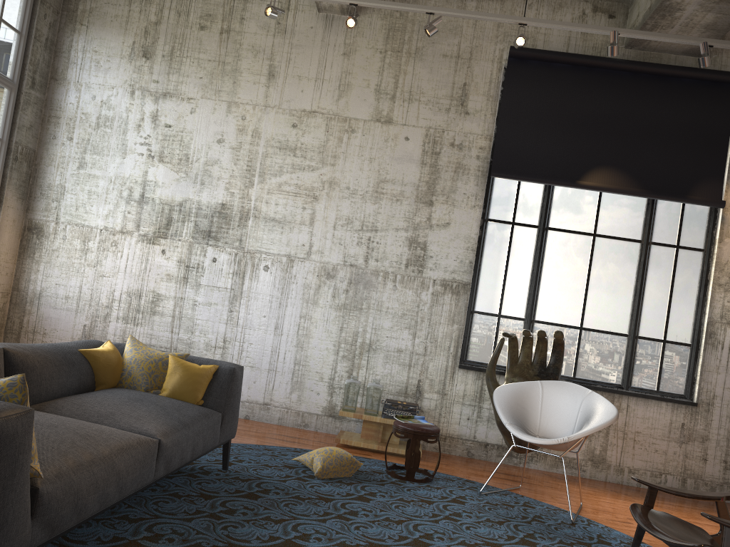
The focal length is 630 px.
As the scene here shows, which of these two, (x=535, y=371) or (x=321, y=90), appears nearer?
(x=535, y=371)

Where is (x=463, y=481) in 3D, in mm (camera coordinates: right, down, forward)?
(878, 1686, 5662)

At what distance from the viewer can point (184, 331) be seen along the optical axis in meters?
7.11

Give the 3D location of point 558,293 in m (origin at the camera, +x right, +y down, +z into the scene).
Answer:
(2.12, 0.00, 6.93)

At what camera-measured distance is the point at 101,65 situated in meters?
7.34

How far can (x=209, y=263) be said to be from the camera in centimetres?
713

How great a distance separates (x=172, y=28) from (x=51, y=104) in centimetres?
166

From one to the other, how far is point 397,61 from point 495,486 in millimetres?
4633

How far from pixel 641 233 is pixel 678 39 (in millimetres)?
2001

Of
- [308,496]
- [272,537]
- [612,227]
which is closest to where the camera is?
[272,537]

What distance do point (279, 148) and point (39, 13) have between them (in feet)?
9.97

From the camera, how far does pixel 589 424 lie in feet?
16.7

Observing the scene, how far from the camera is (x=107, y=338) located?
718 centimetres

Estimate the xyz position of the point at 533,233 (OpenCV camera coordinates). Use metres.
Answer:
(1.86, -0.66, 6.98)

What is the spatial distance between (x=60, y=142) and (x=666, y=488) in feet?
23.1

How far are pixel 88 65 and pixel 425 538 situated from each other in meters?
6.47

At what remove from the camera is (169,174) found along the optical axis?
7215 mm

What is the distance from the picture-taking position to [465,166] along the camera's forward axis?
6.97 metres

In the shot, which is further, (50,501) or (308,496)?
(308,496)

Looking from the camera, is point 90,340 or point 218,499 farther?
point 90,340

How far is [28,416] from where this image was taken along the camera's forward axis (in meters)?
2.23

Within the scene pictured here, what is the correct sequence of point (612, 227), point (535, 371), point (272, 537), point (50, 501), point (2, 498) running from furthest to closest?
1. point (612, 227)
2. point (535, 371)
3. point (272, 537)
4. point (50, 501)
5. point (2, 498)

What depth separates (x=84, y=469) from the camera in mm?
2740
